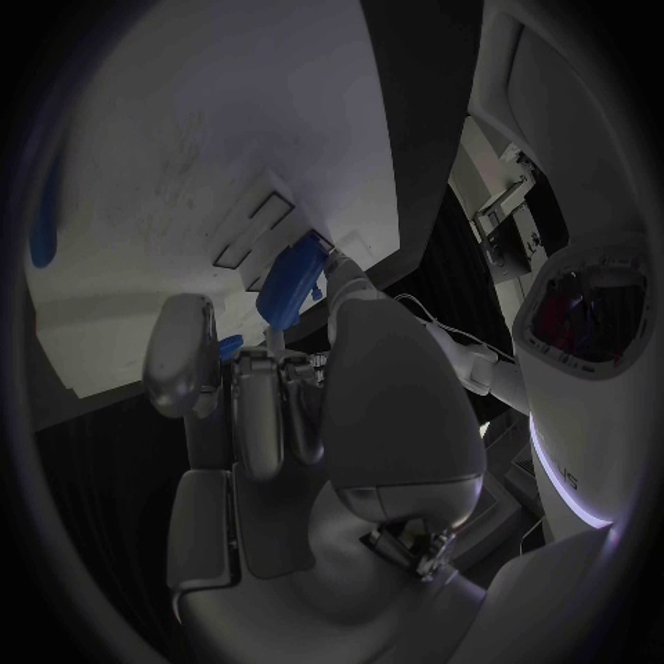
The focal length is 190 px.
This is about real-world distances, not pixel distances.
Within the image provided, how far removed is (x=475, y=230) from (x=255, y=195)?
5.129 feet

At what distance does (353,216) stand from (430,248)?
4.174ft

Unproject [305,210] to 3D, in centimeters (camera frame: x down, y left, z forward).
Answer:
(-6.1, 1.4, 10.8)

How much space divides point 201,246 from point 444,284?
1401mm

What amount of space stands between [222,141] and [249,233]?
0.046 m

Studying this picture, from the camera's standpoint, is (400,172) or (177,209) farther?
(400,172)

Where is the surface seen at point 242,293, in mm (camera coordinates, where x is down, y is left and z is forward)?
(-31, 89, 182)

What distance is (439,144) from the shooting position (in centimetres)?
10.9

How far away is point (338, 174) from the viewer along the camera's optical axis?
0.104 metres

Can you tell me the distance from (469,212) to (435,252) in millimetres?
385

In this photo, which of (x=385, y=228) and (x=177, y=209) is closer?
(x=177, y=209)

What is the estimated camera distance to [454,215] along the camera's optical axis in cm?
104.3

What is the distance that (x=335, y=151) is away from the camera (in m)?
0.087

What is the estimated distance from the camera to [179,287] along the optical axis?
0.368ft

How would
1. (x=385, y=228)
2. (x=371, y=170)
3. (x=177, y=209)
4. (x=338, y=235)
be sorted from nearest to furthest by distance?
(x=177, y=209), (x=371, y=170), (x=338, y=235), (x=385, y=228)

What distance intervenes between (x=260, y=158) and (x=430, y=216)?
27.4 centimetres

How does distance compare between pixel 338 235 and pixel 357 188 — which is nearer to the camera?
pixel 357 188

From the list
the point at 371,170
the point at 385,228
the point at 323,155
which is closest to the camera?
the point at 323,155

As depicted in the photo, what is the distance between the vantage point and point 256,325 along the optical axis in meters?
0.299

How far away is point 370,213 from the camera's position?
16.4cm

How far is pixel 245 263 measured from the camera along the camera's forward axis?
4.62 inches

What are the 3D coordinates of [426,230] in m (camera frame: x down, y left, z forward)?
(-0.152, -0.186, 0.300)

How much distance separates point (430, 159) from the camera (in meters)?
0.125
